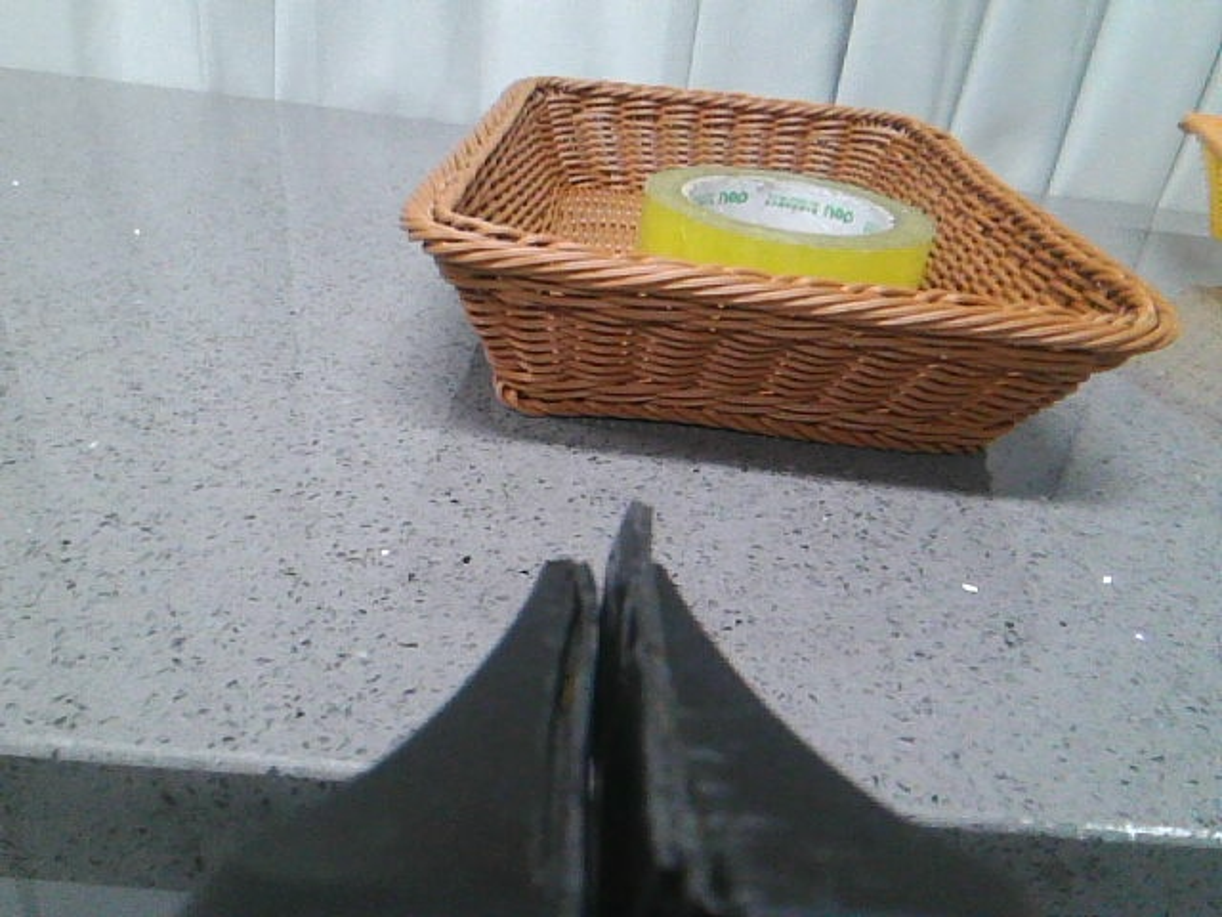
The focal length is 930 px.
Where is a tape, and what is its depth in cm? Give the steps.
Location: (871, 237)
Opposite edges: (643, 203), (931, 245)
Size in the image = √((931 − 643)² + (245 − 203)²) = 291 px
Real size ≈ 10.3 cm
Distance from the camera = focal length × real size ÷ size in the image = 930 × 10.3 ÷ 291 = 32.9 cm
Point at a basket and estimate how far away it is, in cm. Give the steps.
Location: (596, 329)
Opposite edges: (409, 232), (1169, 305)
Size in the image = √((1169 − 409)² + (305 − 232)²) = 763 px
Real size ≈ 23.3 cm
Distance from the camera = focal length × real size ÷ size in the image = 930 × 23.3 ÷ 763 = 28.4 cm
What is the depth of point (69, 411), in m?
0.289
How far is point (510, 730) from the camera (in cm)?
7.7
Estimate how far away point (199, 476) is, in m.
0.265
